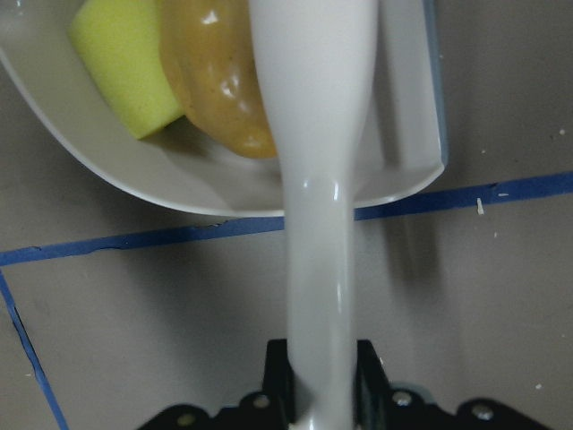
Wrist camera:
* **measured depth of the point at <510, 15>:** 0.167 m
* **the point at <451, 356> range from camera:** 0.224 m
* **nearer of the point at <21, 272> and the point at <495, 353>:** the point at <495, 353>
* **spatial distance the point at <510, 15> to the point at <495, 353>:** 0.162 m
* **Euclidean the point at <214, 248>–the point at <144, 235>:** 0.046 m
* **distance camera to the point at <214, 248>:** 0.243 m
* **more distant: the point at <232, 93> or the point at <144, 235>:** the point at <144, 235>
